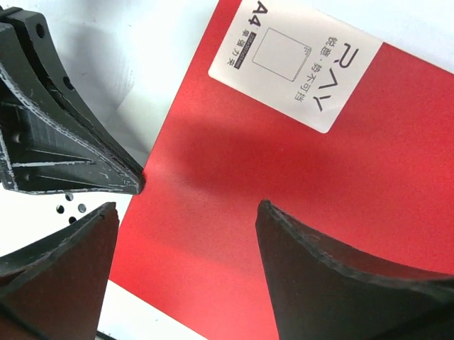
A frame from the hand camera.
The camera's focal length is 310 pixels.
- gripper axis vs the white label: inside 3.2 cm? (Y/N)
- N
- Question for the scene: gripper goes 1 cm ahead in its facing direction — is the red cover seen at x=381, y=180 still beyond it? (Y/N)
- Y
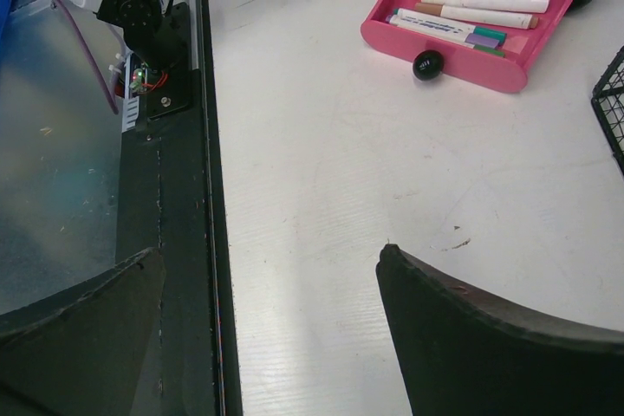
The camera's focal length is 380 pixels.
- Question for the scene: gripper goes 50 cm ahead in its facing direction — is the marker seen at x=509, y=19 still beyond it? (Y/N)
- N
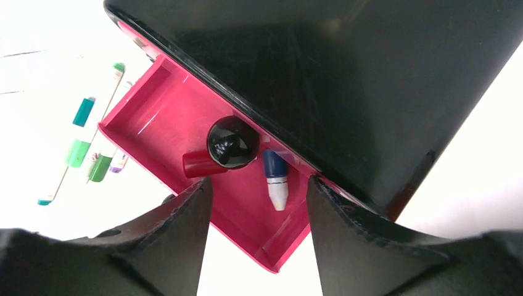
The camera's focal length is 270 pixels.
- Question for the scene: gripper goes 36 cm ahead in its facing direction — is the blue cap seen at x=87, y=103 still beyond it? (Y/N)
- N
